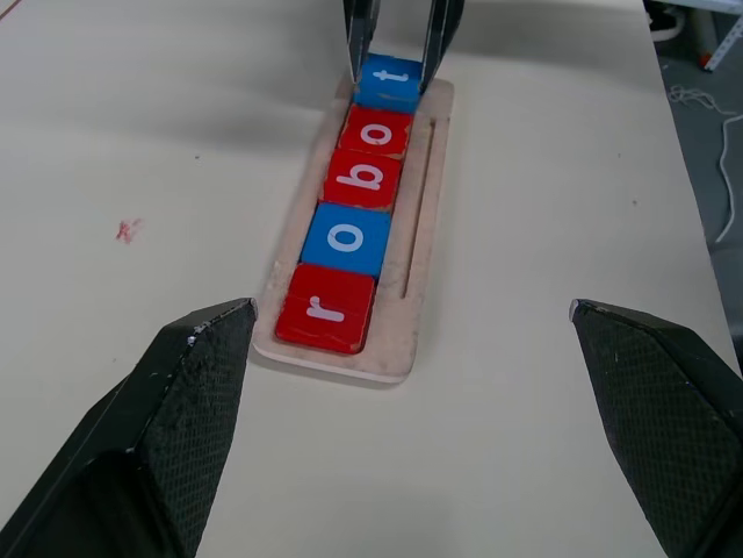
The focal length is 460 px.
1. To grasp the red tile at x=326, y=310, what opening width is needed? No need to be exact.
approx. 31 mm
